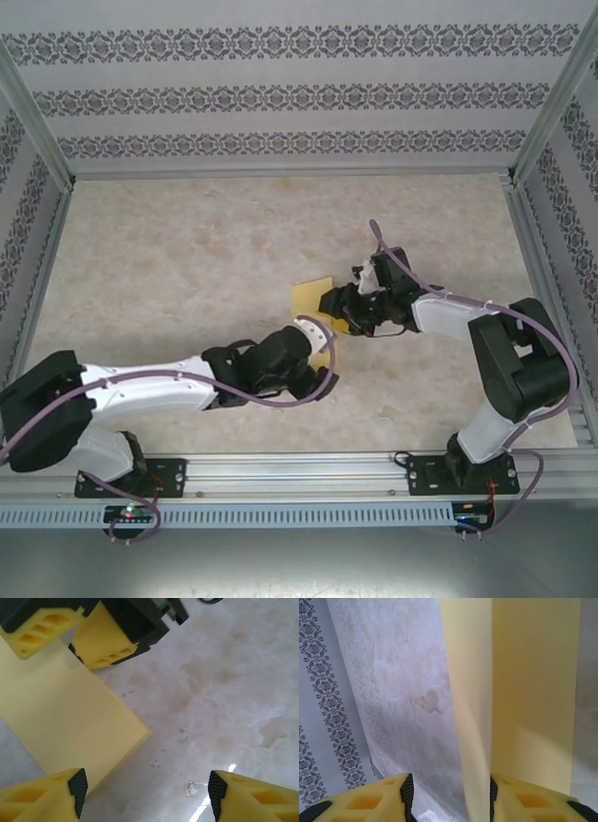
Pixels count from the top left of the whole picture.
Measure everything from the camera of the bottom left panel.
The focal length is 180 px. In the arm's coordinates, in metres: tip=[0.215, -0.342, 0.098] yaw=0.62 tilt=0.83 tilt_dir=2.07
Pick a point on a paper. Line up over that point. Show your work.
Paper: pixel (60, 719)
Spot straight below the gripper: (136, 780)
Gap right in the image ≈ -0.078 m
Gap up in the image ≈ 0.057 m
Image right, in the arm's axes = (cos(yaw), sin(yaw)) = (cos(0.62), sin(0.62)) = (0.814, 0.581)
Image up, in the arm's axes = (-sin(yaw), cos(yaw)) = (-0.581, 0.814)
Move = gap right · image right + gap up · image up = -0.078 · (0.814, 0.581) + 0.057 · (-0.581, 0.814) = (-0.097, 0.001) m
Goal = tip + move = (0.215, -0.342) + (-0.097, 0.001) = (0.118, -0.341) m
Length of the move = √((-0.097)² + 0.001²) = 0.097 m
Lined up before the move (within 0.02 m)? 0.097 ≥ 0.02, so no
